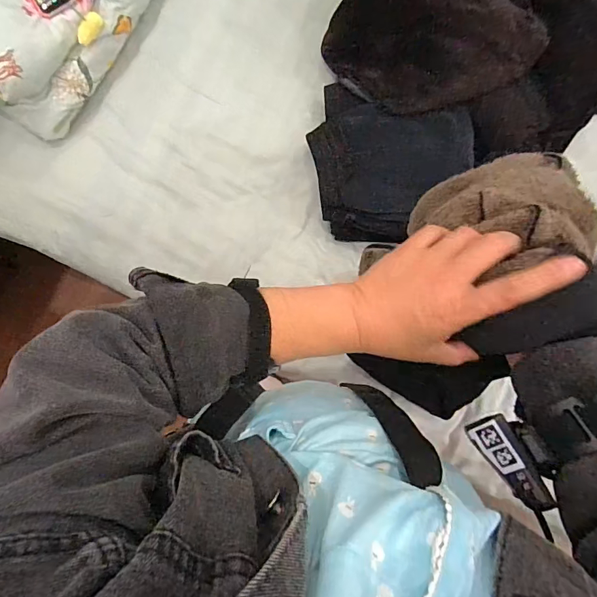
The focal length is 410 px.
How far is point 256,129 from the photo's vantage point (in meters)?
0.851

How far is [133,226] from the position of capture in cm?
81.6

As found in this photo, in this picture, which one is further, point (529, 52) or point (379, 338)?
point (529, 52)

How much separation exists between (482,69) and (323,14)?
1.073ft

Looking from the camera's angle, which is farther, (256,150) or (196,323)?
(256,150)

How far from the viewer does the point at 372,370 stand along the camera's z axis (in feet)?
2.863

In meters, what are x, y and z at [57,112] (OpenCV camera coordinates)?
(-0.479, -0.368, 0.741)

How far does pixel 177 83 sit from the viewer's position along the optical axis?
83.2 cm

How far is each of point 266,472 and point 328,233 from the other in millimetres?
668

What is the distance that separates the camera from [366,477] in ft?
0.882

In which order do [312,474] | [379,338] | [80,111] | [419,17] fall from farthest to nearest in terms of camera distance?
1. [80,111]
2. [419,17]
3. [379,338]
4. [312,474]

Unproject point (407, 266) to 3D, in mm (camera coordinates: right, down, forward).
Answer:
(84, -27, 347)

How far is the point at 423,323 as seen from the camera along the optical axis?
33.3 cm

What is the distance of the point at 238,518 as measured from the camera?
0.204 m

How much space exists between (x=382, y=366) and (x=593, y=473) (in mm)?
561

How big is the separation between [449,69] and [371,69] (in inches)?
5.25

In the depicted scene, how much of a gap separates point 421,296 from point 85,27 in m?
0.761

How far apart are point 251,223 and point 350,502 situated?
694mm

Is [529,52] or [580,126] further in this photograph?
[580,126]

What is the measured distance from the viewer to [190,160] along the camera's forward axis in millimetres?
836

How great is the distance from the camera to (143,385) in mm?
254

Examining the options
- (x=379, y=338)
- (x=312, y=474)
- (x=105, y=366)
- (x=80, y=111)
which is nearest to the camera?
(x=105, y=366)

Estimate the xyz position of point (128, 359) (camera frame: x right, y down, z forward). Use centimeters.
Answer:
(-11.0, 3.8, 25.2)
